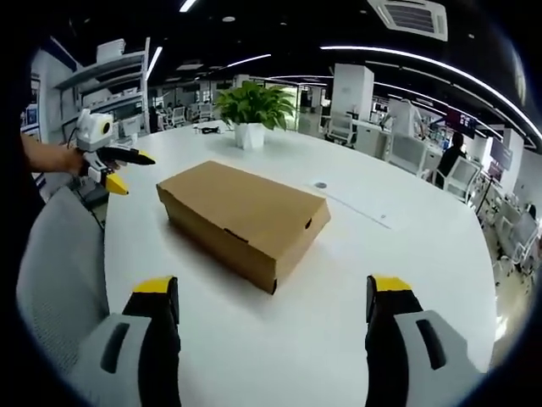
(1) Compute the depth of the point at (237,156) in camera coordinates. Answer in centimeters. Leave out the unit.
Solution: 73.4
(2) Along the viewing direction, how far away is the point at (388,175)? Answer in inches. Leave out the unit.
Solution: 25.7
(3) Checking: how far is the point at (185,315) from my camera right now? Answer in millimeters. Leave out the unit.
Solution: 192
